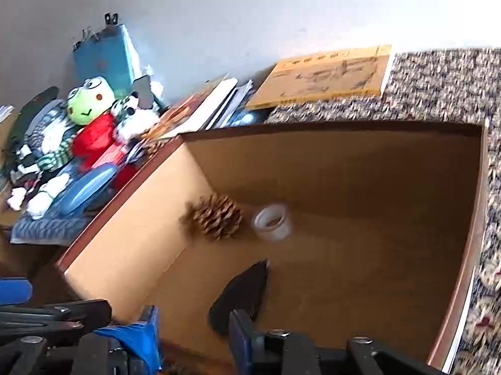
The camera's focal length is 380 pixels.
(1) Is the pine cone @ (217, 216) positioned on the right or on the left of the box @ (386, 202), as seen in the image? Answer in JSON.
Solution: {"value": "left"}
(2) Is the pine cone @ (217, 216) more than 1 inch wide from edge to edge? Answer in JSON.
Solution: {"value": true}
